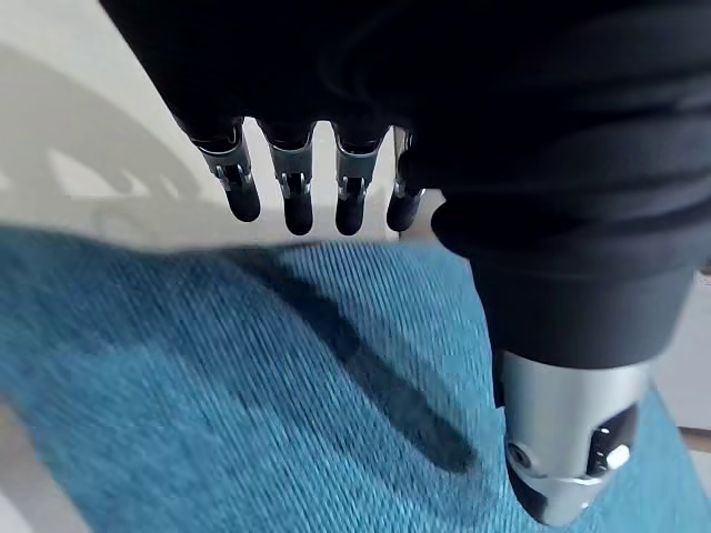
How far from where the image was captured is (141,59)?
0.231 ft

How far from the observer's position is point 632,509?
14.2 centimetres

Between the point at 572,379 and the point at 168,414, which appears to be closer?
the point at 572,379

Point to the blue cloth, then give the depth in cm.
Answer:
(222, 390), 9.1 cm

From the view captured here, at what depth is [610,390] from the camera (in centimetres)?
6.3

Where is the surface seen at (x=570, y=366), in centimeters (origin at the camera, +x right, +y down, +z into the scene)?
(3.8, 1.7, 6.3)

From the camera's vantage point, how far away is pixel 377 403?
9.6cm

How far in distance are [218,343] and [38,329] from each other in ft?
0.165

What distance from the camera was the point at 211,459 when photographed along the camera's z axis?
83 millimetres

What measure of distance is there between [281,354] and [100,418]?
45 mm

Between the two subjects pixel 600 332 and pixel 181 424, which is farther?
pixel 181 424

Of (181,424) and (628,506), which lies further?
(628,506)

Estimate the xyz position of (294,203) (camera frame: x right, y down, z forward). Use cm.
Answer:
(-3.2, -3.3, 15.4)

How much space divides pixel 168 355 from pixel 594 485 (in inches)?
4.35

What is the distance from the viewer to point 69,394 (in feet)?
0.282

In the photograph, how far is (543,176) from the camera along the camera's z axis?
49 millimetres

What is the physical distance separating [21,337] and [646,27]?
14.5cm

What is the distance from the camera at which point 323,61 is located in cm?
6.1
